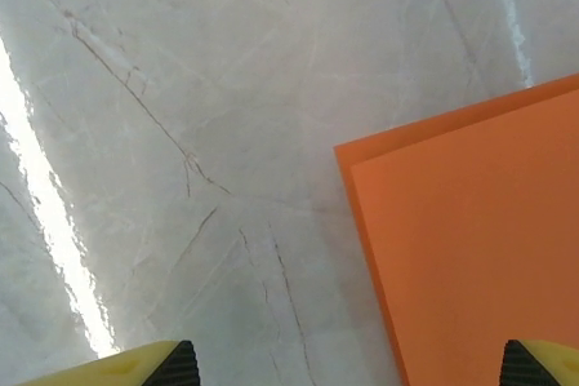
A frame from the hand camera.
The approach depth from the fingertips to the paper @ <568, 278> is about 5 centimeters.
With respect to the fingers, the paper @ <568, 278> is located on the right.
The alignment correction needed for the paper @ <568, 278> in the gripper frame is 6 centimeters right and 2 centimeters down.
